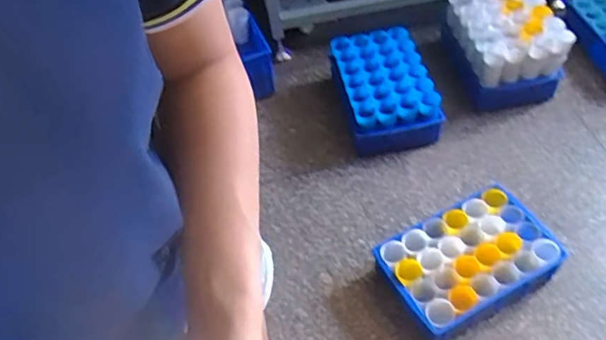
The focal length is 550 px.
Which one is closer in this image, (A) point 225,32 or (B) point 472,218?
(A) point 225,32

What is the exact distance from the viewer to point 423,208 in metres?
1.47

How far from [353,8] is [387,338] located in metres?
1.19

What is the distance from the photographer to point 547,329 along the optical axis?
121.6cm

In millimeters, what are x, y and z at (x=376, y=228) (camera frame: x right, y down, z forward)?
(197, 157, 1451)

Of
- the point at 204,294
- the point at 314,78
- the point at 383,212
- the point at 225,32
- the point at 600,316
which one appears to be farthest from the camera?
the point at 314,78

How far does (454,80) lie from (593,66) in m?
0.42

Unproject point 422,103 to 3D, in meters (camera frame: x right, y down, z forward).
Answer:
(0.329, -0.183, 1.516)

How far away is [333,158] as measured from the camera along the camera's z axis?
5.400 ft

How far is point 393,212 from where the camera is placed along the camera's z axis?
1.48 metres

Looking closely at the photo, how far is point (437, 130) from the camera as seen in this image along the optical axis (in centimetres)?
153.4

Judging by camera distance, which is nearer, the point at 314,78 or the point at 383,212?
the point at 383,212

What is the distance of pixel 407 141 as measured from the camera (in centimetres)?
158.5

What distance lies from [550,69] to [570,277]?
616mm

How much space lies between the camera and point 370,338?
4.127ft

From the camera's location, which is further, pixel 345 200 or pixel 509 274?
pixel 345 200

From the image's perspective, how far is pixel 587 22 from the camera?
172.0 centimetres

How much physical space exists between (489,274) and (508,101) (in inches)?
24.93

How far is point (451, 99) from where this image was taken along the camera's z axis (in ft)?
5.50

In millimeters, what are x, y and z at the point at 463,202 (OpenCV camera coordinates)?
(402, 81, 1361)

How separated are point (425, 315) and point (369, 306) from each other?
6.85 inches

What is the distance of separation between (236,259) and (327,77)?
154.5 centimetres

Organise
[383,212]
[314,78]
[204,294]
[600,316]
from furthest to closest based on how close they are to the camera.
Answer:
[314,78] → [383,212] → [600,316] → [204,294]
